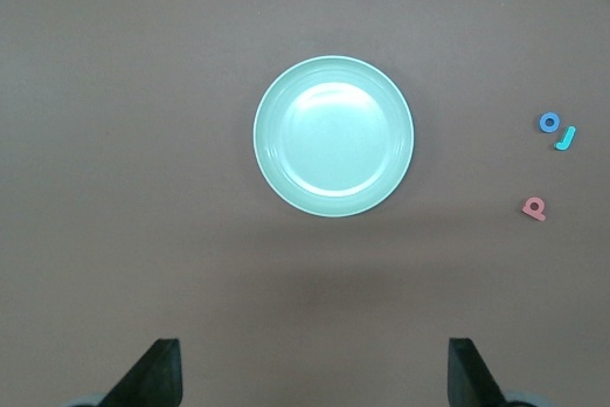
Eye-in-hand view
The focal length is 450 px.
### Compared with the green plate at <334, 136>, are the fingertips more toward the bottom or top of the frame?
bottom

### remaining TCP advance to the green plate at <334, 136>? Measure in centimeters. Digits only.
42.0

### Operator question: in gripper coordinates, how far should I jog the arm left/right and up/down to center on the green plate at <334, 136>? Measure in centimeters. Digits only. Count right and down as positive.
-0.3, -7.7

